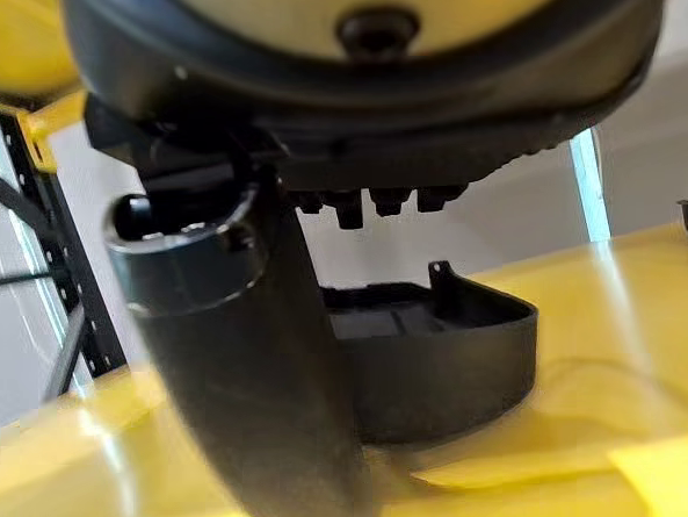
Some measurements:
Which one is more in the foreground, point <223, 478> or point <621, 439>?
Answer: Point <223, 478>.
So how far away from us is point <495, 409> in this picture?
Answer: 11.8 cm.
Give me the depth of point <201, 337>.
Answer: 5.4 cm.
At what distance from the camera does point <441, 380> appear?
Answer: 10.8 cm.
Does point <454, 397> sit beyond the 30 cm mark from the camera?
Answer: No.
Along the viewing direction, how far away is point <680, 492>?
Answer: 8.4 cm.
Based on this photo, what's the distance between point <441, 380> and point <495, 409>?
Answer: 2.8 cm.
